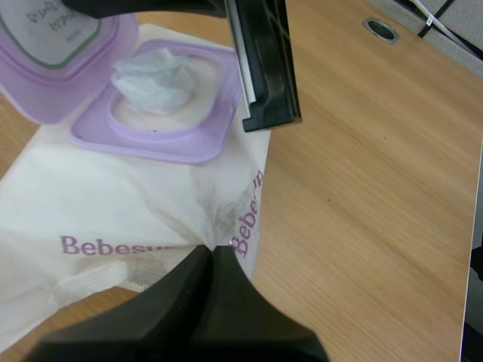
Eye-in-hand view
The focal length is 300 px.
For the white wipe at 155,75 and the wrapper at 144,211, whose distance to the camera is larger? The white wipe is more distant.
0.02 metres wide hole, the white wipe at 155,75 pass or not no
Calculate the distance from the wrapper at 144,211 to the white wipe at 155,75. That's roughly 0.073 metres.
